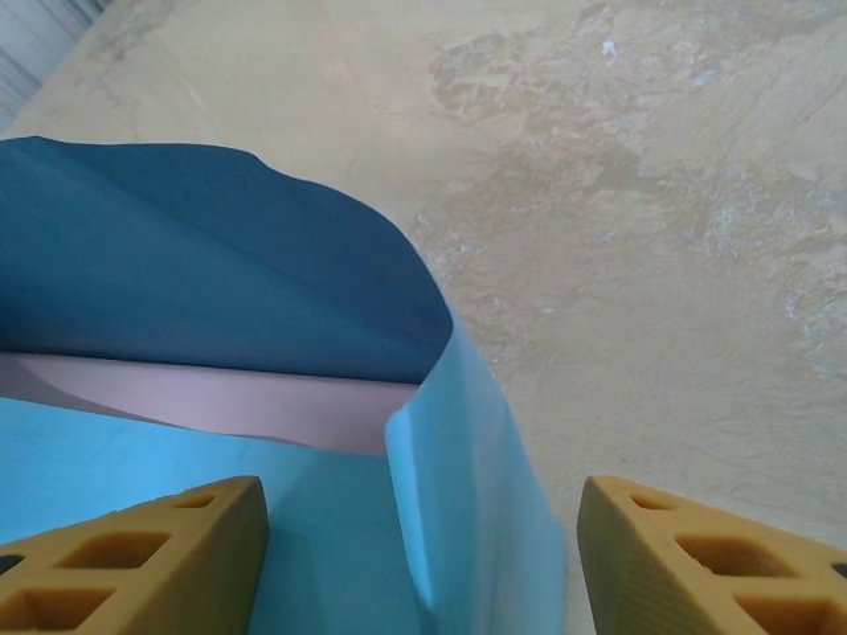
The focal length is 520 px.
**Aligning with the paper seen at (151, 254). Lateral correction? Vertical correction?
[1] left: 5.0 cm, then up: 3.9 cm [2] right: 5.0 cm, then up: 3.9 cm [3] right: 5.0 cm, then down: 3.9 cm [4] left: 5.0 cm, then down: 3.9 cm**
[1] left: 5.0 cm, then up: 3.9 cm

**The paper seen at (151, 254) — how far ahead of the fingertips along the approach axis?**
2.1 cm

